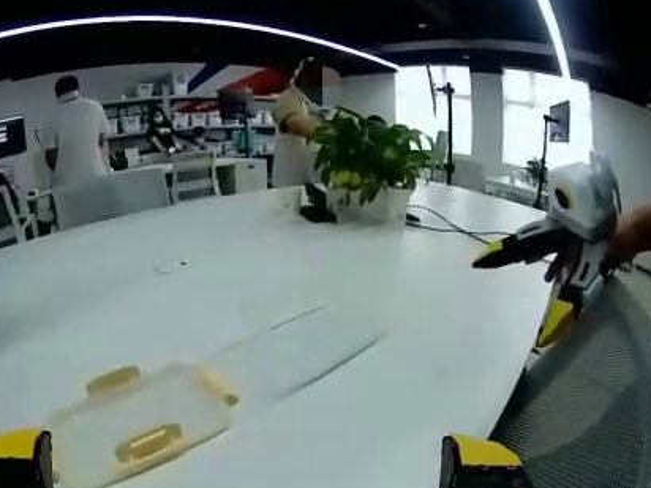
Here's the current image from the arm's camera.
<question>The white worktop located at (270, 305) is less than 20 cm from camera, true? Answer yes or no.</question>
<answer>no</answer>
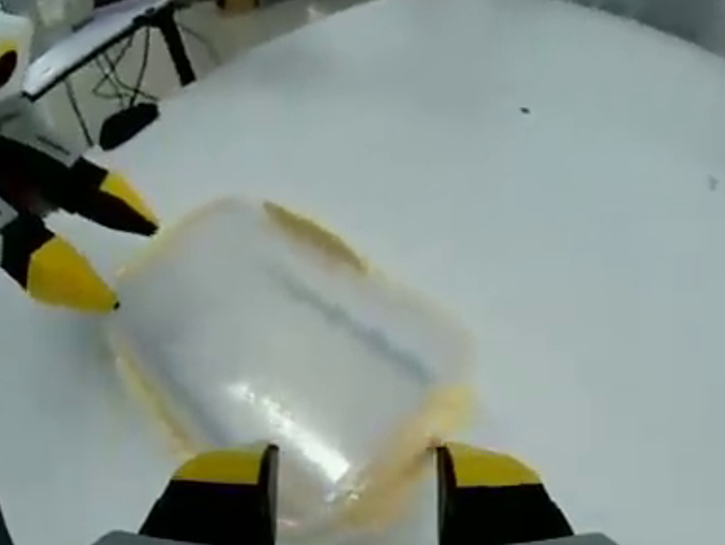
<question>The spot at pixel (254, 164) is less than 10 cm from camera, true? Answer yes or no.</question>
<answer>no</answer>
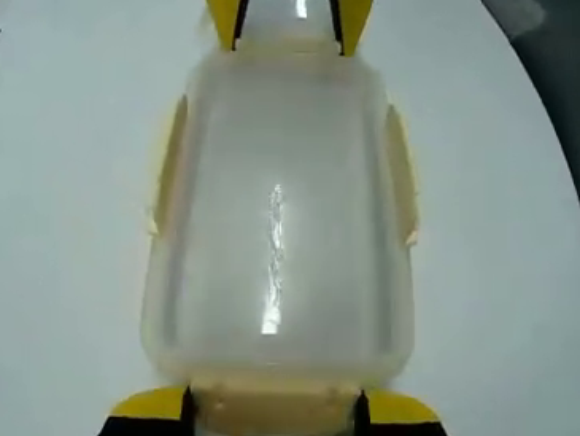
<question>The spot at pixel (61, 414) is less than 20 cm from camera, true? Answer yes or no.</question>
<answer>yes</answer>
